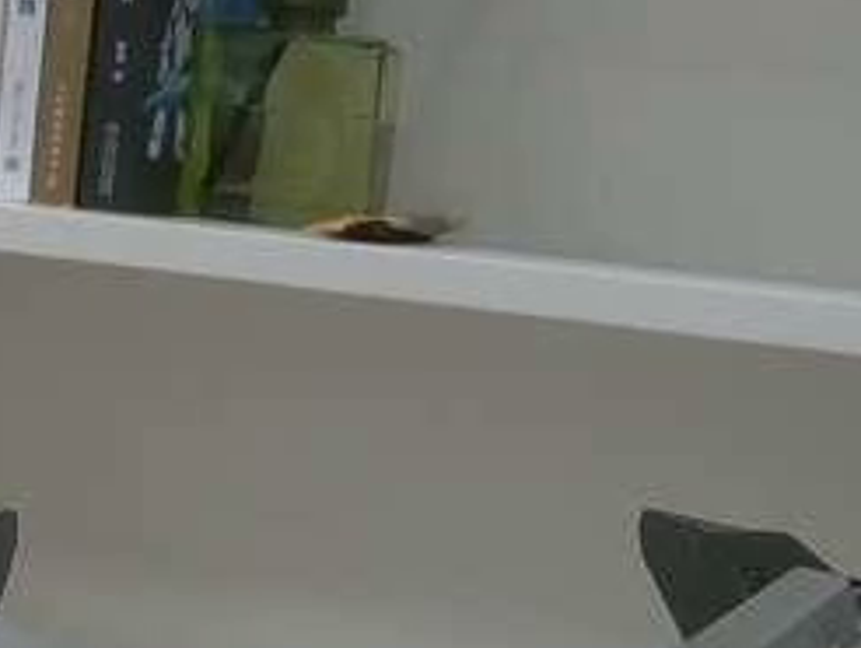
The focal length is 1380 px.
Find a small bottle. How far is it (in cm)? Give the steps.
Location: (292, 141)
Edges: (190, 88), (392, 109)
Apparent size = sqrt((392 - 190)^2 + (109 - 88)^2) = 203 px
True size ≈ 9.3 cm
Depth = focal length * true size / apparent size = 1380 * 9.3 / 203 = 63.2 cm
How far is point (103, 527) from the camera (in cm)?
77.4
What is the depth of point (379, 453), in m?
0.74
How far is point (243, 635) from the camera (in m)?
0.75
